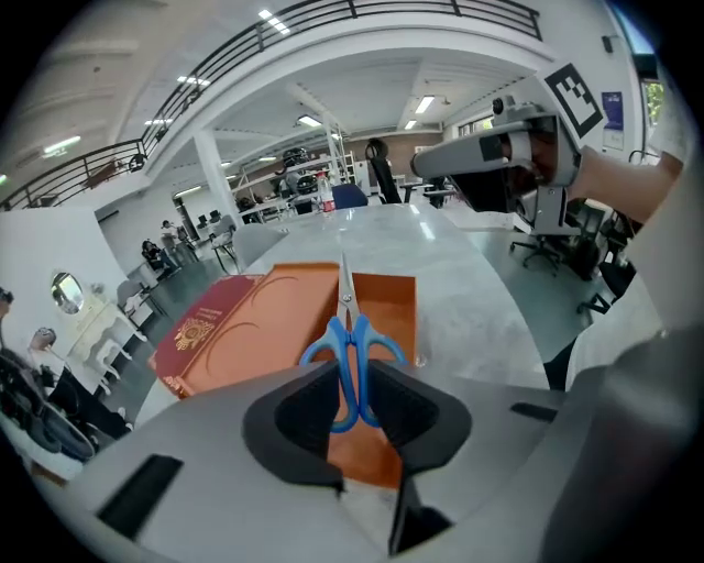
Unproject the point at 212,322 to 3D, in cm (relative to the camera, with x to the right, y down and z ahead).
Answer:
(-26.4, 8.3, 25.5)

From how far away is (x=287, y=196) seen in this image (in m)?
2.467

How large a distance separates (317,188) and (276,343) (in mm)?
2561

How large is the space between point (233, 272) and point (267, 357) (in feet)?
9.234

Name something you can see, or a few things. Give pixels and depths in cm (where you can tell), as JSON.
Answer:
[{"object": "open orange container", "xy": [268, 319], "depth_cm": 20.8}, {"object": "blue-handled scissors", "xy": [350, 351]}]

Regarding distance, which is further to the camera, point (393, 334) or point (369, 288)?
point (369, 288)

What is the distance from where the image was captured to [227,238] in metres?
2.164

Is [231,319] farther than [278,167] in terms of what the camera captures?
No

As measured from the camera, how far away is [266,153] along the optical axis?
2206mm

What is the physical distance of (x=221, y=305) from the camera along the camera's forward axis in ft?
0.953

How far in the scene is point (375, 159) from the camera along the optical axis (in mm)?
1040

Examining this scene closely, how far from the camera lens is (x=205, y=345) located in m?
0.178

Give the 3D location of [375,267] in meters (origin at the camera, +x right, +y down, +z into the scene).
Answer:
(0.053, -0.025, 0.374)

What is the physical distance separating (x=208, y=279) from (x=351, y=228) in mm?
2981

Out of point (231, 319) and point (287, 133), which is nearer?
point (231, 319)

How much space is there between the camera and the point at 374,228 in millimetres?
583

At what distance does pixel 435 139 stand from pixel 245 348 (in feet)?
21.406

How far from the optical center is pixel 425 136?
159.64 inches
